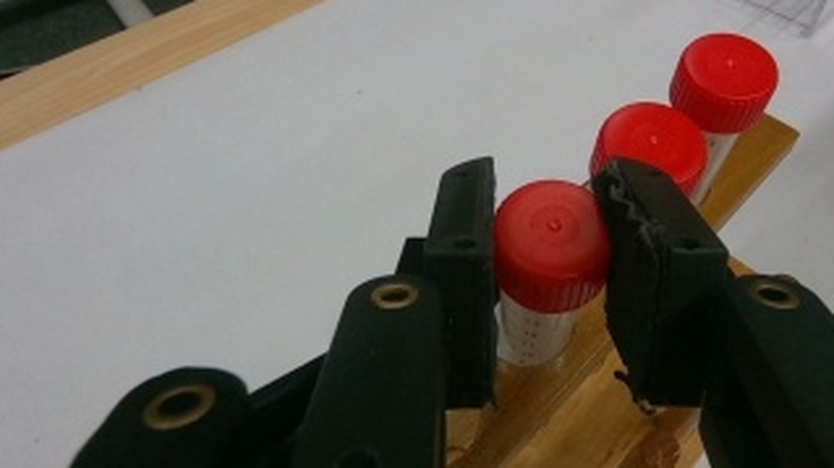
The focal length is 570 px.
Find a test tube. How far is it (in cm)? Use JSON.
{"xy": [725, 77], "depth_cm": 11.8}
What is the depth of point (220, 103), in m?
0.308
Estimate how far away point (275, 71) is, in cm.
32.5
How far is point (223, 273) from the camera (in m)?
0.240
